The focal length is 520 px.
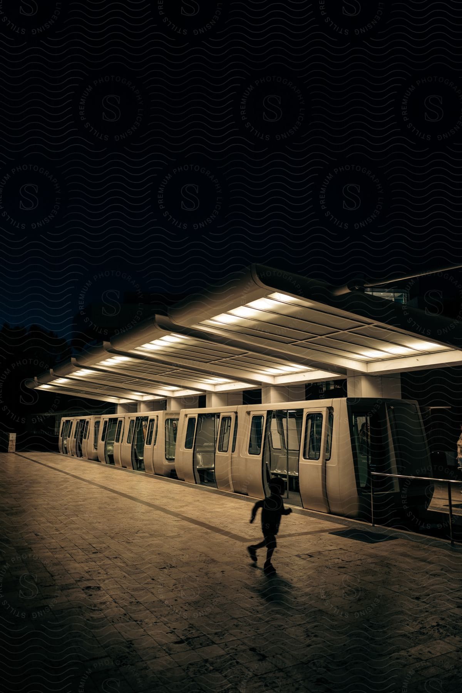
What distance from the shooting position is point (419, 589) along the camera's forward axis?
573 cm

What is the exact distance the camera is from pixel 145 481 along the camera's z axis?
16.7 meters

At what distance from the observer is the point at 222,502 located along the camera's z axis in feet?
39.9

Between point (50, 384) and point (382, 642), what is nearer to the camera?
point (382, 642)

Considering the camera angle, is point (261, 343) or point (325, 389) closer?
point (261, 343)

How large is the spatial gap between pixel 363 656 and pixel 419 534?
484cm

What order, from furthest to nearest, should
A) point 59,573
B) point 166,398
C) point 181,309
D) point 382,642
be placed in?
point 166,398 > point 181,309 > point 59,573 > point 382,642

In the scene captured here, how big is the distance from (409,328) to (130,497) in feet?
25.8

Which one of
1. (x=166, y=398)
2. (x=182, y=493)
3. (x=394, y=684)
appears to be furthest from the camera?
(x=166, y=398)

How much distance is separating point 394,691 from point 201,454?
14096 mm

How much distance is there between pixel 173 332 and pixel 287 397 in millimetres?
6778

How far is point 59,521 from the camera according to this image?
10008 millimetres

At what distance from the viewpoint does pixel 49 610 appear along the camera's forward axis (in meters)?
5.13

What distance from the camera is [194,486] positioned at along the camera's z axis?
1524cm

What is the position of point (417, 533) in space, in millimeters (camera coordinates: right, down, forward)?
(3080, 3080, 8625)

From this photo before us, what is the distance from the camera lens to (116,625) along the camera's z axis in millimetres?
4754

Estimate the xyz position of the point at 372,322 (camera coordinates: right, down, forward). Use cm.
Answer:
(263, -44, 975)

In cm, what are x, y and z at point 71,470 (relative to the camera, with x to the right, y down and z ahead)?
(-665, 516, 2181)

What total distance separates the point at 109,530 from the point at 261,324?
5.12 m

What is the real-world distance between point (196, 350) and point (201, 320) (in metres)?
4.11

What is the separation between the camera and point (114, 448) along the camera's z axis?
878 inches

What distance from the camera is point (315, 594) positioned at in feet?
18.2
